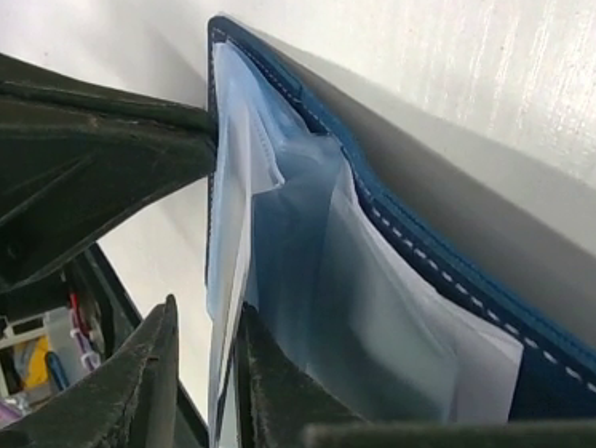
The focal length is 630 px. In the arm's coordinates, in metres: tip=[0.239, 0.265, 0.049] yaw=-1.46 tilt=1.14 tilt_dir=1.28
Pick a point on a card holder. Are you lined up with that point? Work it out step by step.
Card holder: at (566, 381)
Going straight down, the gripper lands at: (328, 279)
Error right in the image ≈ 0.071 m
Error up in the image ≈ 0.025 m, ignoring height (the point only appears below the landing spot because of the viewpoint)
Image right, in the arm's axes = (cos(yaw), sin(yaw)) = (cos(-1.46), sin(-1.46)) = (0.111, -0.994)
Image up, in the arm's axes = (-sin(yaw), cos(yaw)) = (0.994, 0.111)
Move = error right × image right + error up × image up = 0.071 × (0.111, -0.994) + 0.025 × (0.994, 0.111) = (0.033, -0.068) m
New position = tip + move = (0.239, 0.265) + (0.033, -0.068) = (0.272, 0.197) m
Distance to move = √(0.033² + (-0.068)²) = 0.076 m
Lined up (within 0.02 m)? 0.076 ≥ 0.02, so no
